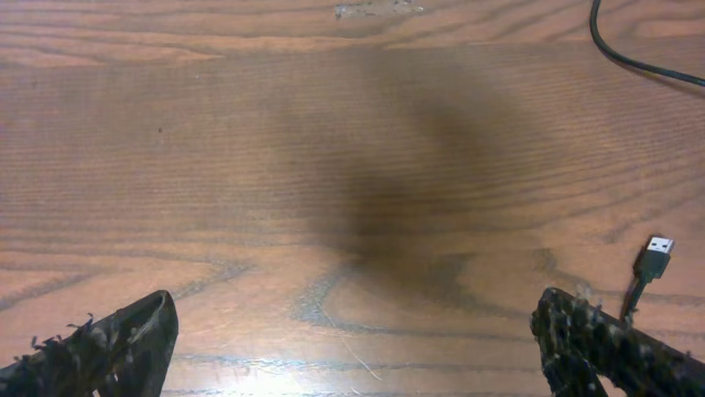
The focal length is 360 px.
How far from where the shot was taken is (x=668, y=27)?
316 millimetres

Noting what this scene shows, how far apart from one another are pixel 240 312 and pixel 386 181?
0.462ft

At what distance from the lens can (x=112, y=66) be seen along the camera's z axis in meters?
0.31

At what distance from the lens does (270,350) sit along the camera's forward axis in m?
0.24

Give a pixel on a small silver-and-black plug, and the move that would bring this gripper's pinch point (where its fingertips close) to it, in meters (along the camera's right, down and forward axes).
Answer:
(660, 245), offset (0.219, -0.001, 0.154)

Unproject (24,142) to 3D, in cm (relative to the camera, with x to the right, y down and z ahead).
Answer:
(-26.2, -4.4, 28.6)

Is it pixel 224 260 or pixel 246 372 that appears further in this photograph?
pixel 224 260

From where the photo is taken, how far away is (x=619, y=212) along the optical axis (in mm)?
265

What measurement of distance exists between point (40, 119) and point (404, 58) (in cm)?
30.9

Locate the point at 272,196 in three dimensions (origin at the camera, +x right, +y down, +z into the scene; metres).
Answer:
(-0.058, 0.000, 0.271)

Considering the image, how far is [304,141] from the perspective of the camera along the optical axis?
284 mm

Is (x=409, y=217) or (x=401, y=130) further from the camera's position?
(x=401, y=130)

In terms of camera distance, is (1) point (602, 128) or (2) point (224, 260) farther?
(1) point (602, 128)

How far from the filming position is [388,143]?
284mm

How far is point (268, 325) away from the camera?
24.3cm

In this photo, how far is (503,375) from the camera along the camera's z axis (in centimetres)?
23.3

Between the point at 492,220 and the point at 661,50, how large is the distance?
225 mm

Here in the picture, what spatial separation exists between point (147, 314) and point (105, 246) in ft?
0.73
